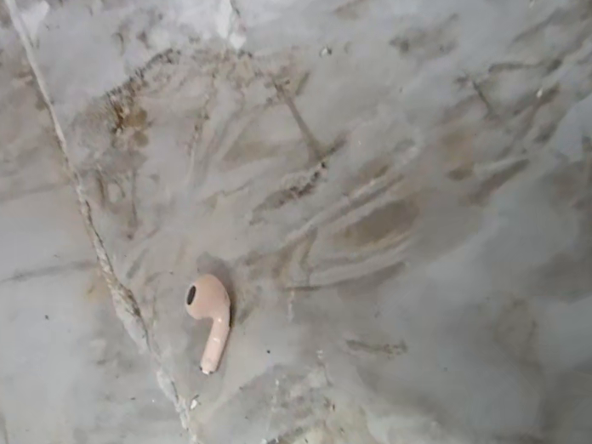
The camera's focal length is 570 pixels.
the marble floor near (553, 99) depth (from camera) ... 18 cm
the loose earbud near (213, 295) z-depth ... 20 cm
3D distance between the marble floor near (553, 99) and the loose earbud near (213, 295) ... 12 cm
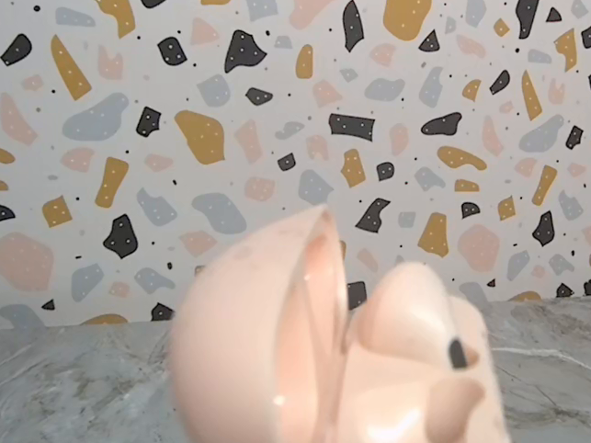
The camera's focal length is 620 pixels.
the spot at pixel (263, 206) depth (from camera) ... 71 cm
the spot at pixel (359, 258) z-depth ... 75 cm
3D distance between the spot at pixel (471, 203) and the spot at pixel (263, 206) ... 25 cm
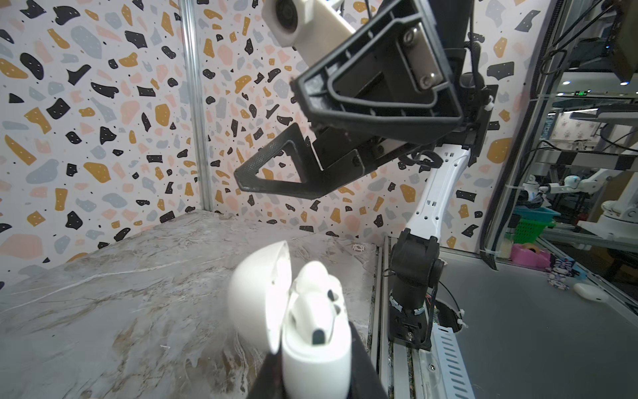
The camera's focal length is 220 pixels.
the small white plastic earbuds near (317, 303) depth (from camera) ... 7 cm
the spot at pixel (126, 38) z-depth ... 60 cm
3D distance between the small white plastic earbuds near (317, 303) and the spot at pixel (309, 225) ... 79 cm
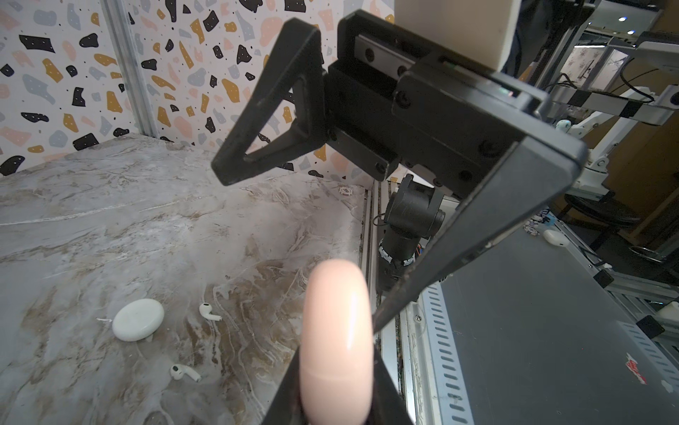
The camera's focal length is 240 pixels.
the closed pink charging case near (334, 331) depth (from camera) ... 6 cm
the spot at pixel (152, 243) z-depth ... 40 cm
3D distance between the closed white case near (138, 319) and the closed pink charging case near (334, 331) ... 33 cm
